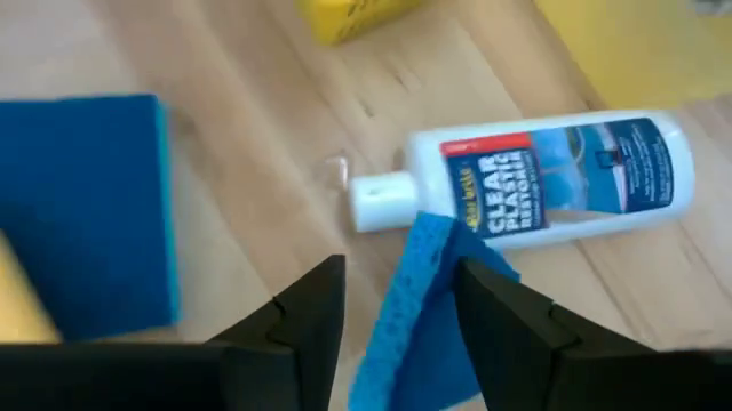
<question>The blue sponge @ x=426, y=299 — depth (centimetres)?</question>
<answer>The blue sponge @ x=426, y=299 sits about 10.4 centimetres away.</answer>
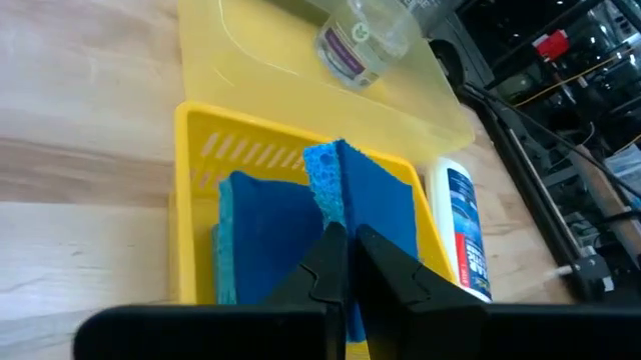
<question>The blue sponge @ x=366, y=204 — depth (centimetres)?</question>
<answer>The blue sponge @ x=366, y=204 sits about 11.1 centimetres away.</answer>
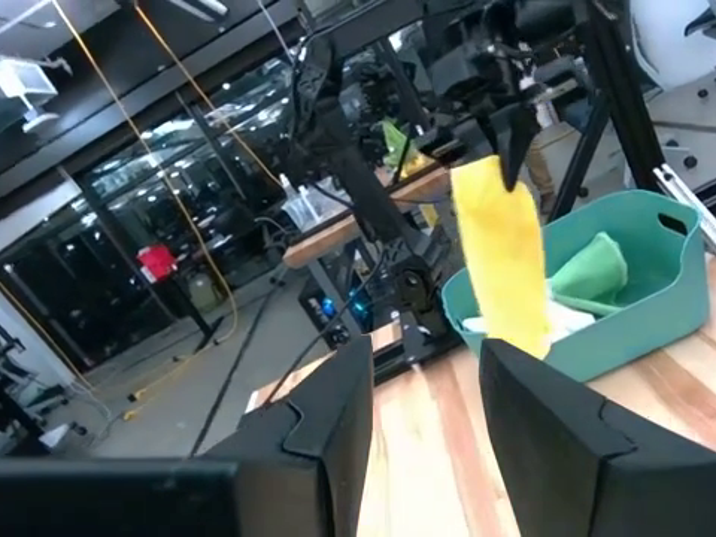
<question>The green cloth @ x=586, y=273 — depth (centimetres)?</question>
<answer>The green cloth @ x=586, y=273 sits about 56.3 centimetres away.</answer>
